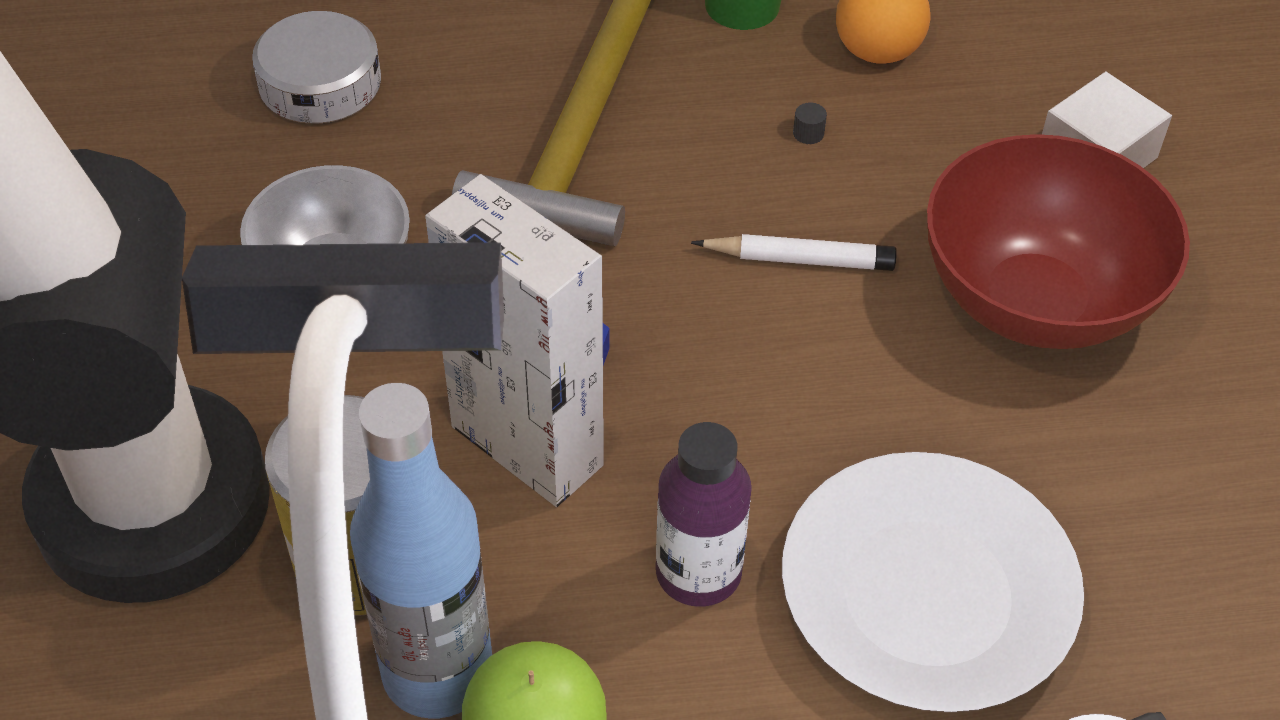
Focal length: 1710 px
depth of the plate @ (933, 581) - 95.1 cm
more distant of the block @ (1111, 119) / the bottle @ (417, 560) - The block
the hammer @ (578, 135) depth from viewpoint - 114.0 cm
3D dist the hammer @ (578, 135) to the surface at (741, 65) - 15.1 cm
